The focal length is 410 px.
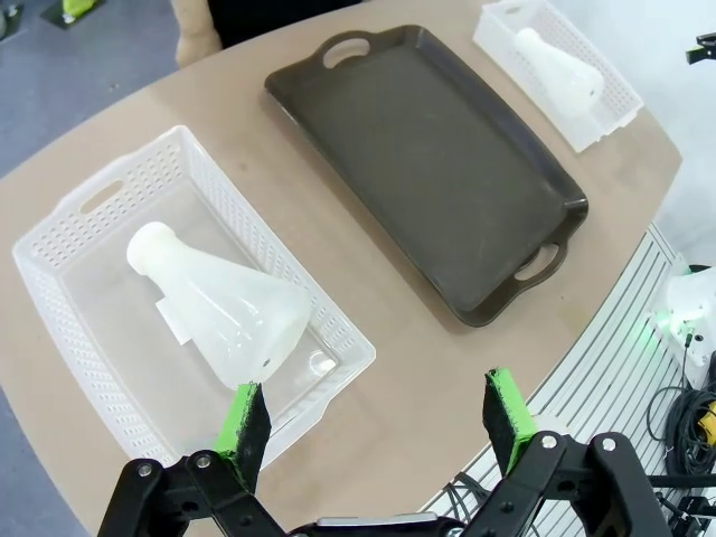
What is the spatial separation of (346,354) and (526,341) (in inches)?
8.68

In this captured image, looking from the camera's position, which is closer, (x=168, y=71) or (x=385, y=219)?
(x=385, y=219)

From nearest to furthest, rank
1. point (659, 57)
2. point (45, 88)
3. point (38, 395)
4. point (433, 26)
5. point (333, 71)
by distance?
point (38, 395) → point (333, 71) → point (433, 26) → point (659, 57) → point (45, 88)

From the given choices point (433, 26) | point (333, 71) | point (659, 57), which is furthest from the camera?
point (659, 57)

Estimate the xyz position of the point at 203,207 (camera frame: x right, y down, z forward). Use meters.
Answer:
(-0.164, -0.071, 0.407)

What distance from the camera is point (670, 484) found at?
484 mm

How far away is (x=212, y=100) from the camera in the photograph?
0.452 metres

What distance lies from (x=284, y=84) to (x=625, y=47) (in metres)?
1.375

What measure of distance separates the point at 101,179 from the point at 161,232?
79mm

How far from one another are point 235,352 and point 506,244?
0.343m

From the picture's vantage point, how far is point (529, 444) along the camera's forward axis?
0.093 meters

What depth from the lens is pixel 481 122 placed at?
1.747 ft

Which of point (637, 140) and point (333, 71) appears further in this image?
point (637, 140)

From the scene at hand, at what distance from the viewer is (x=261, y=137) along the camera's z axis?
0.450 metres

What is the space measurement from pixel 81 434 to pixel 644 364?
89.9cm

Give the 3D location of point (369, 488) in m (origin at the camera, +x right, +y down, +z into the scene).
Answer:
(0.012, 0.208, 0.355)

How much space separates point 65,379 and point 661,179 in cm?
98.6

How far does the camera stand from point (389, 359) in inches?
15.80

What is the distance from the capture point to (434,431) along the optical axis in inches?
15.23

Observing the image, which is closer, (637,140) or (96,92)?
(637,140)

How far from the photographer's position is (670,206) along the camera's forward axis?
1.292 metres

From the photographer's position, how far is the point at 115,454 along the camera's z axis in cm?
31.2

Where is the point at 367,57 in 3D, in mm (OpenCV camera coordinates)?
(14, -310, 525)
